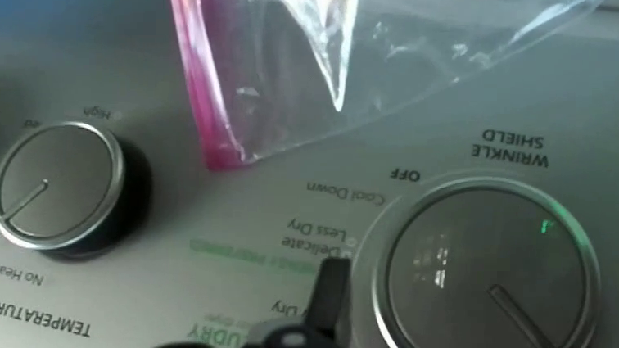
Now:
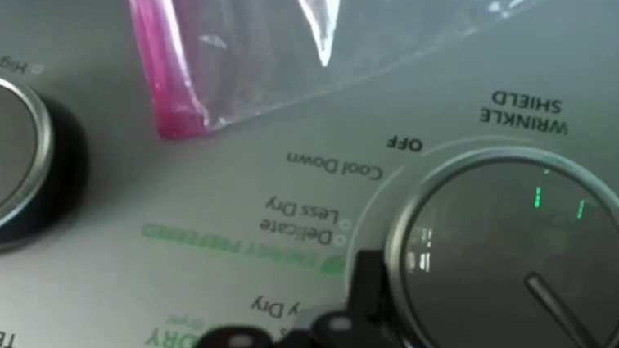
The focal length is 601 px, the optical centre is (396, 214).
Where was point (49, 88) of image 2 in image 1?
[123, 131]
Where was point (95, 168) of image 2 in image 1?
[157, 194]
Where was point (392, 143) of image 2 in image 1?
[394, 174]
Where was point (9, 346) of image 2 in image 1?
[85, 334]
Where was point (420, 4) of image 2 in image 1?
[414, 58]
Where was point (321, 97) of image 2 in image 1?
[335, 136]
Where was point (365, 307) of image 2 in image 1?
on the gripper
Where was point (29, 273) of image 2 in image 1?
[104, 277]
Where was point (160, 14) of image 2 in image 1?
[206, 73]
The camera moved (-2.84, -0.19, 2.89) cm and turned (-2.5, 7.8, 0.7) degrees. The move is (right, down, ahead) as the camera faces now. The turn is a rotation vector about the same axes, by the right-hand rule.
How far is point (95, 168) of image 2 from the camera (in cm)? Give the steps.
Match in image 1: (157, 194)
Lens distortion: small
With the camera's turn undone = (157, 194) rotated by (2.5, -7.8, -0.7) degrees = (55, 169)
Shift in x = 55 − 95 = -40 px
Pixels from centre = 55 − 396 = -341 px
Depth = (focal length × move right − pixels from centre × move ahead) / shift = (601 × (-2.84) − (-341) × 2.89) / (-40) = (-1706.84 − (-985.49)) / (-40) = -721.35 / (-40) = 18.0 cm
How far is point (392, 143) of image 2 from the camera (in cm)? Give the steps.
Match in image 1: (394, 174)
Lens distortion: small
With the camera's turn undone = (394, 174) rotated by (2.5, -7.8, -0.7) degrees = (311, 148)
Shift in x = 311 − 392 = -81 px
Pixels from centre = 311 − 396 = -85 px
Depth = (focal length × move right − pixels from centre × move ahead) / shift = (601 × (-2.84) − (-85) × 2.89) / (-81) = (-1706.84 − (-245.65)) / (-81) = -1461.19 / (-81) = 18.0 cm
